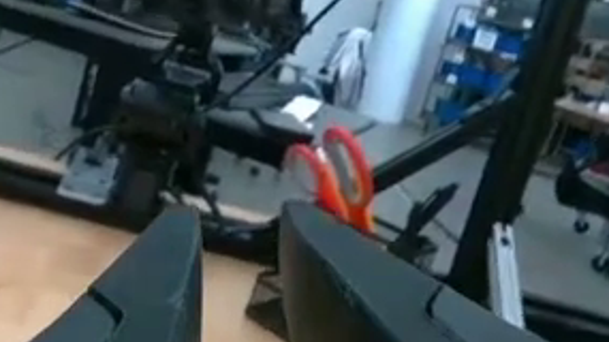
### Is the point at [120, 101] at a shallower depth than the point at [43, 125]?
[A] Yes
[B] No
A

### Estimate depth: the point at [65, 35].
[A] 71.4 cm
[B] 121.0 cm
B

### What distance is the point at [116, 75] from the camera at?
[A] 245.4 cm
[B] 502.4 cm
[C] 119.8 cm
C

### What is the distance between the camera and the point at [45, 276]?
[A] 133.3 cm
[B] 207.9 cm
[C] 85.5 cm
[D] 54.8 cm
D

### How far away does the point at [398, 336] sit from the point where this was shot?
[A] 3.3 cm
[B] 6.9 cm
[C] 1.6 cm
B

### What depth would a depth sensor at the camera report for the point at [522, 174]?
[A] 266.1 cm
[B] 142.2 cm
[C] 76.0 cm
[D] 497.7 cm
C

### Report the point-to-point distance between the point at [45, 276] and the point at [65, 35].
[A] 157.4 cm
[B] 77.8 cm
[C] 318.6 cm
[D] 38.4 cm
B

